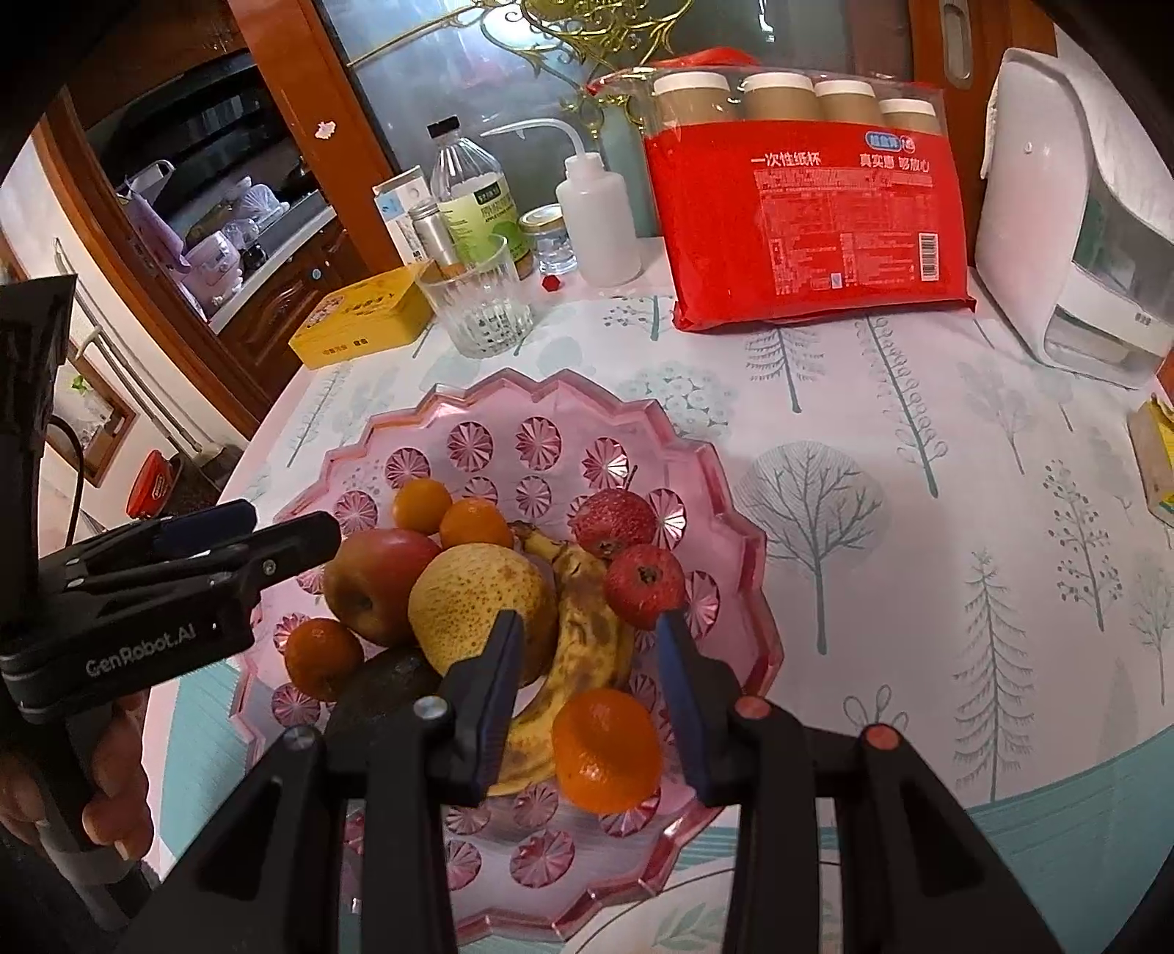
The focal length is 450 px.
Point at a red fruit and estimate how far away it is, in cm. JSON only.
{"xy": [646, 577], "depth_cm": 16.9}
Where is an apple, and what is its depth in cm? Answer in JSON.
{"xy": [373, 571], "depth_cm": 19.3}
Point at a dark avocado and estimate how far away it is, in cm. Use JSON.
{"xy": [393, 677], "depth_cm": 17.7}
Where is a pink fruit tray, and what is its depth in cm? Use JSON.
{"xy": [536, 866], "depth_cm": 13.0}
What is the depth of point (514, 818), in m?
0.160
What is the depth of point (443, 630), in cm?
16.6
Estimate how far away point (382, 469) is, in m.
0.256
